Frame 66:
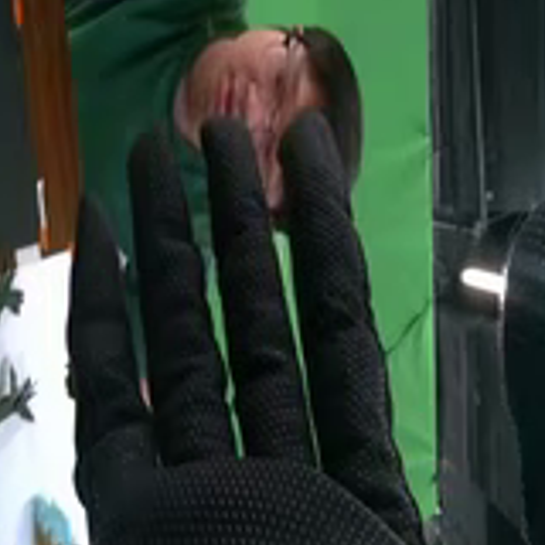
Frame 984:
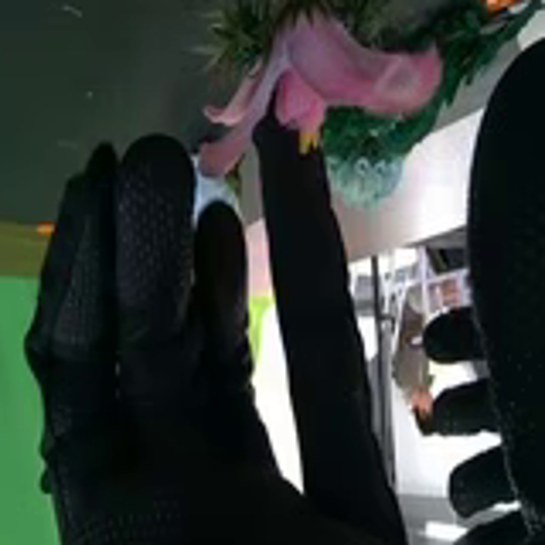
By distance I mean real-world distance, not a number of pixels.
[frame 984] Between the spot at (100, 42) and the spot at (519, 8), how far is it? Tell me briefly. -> My estimate is 0.20 meters.
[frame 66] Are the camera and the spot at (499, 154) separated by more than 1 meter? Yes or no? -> Yes.
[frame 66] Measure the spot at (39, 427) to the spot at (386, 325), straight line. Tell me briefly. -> About 1.49 meters.
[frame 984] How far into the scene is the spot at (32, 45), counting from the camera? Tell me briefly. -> Estimated at 0.15 meters.
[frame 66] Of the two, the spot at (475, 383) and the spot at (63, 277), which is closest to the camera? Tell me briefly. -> The spot at (63, 277), it seems.
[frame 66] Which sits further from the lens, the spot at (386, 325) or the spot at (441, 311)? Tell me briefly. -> It's the spot at (441, 311).
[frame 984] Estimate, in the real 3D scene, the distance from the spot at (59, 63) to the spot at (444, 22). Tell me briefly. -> Looks like 0.18 meters.
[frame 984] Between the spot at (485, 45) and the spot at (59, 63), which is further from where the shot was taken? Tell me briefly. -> The spot at (485, 45), it's more distant.
